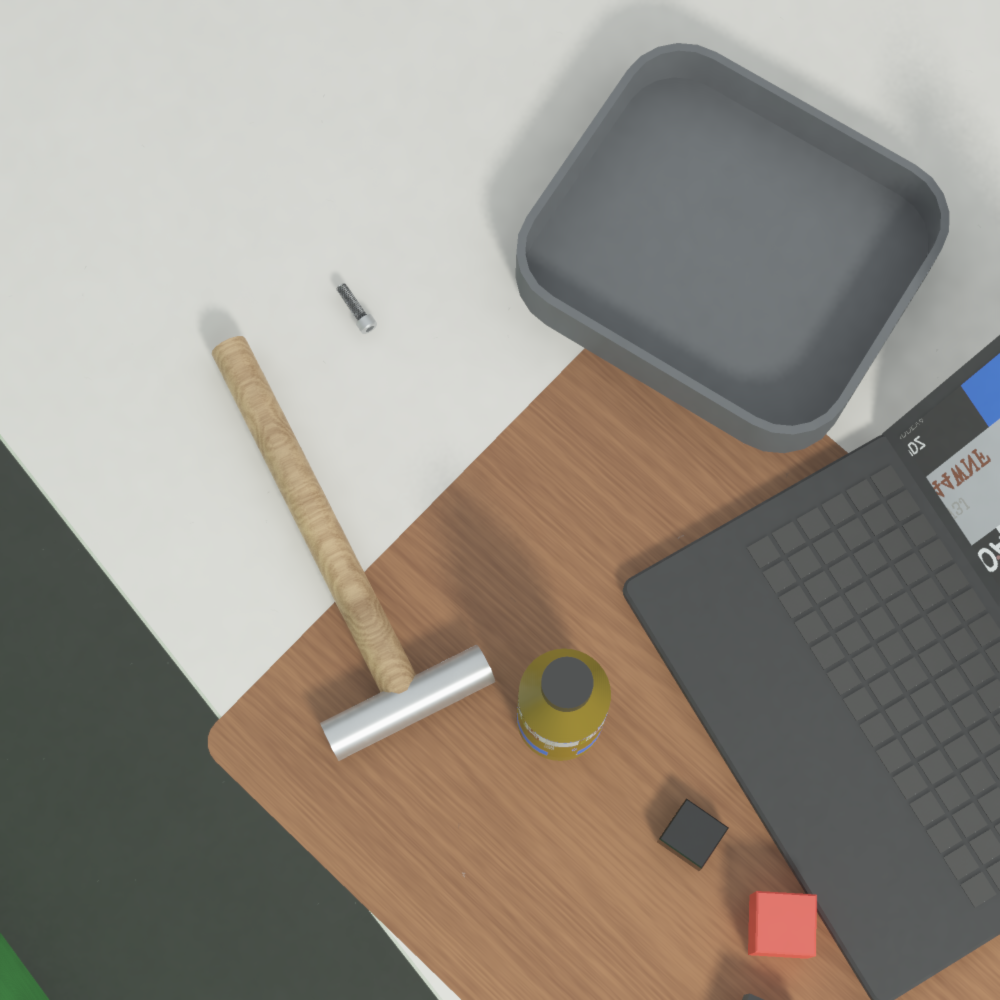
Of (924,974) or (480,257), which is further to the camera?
(480,257)

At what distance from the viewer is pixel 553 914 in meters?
1.20

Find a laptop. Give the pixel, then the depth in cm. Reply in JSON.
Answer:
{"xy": [863, 677], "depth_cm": 123.0}

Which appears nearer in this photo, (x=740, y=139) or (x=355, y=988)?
(x=740, y=139)

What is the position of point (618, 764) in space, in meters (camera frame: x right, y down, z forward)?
(0.075, 0.167, 1.227)

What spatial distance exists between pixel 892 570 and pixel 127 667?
0.93 meters

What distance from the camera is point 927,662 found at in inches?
48.53

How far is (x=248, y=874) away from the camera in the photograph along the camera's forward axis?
6.167 ft

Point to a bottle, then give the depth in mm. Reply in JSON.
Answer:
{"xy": [562, 704], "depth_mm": 1112}

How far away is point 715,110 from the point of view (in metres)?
1.35

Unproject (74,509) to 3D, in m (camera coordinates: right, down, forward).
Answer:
(-0.278, 0.006, 1.270)

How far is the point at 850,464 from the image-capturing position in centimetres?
126.9

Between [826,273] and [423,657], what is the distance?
377 mm

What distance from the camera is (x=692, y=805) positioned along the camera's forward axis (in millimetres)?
1201

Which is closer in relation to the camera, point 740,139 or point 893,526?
point 893,526

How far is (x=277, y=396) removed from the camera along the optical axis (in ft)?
4.24

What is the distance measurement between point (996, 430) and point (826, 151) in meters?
0.25

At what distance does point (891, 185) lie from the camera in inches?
52.20

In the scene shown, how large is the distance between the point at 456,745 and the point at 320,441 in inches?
8.70
